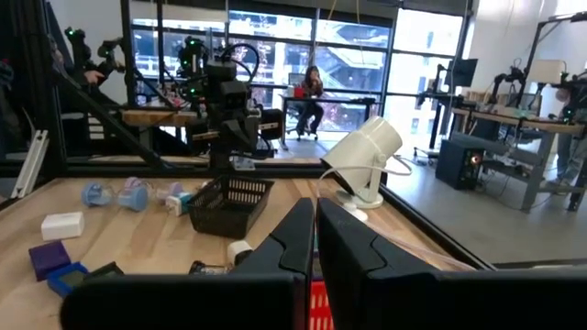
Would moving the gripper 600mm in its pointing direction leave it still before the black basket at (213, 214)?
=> No.
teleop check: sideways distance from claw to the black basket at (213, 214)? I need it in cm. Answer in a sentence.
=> Lining my fingers up with the black basket at (213, 214) takes a sideways move of 13.4cm to the left.
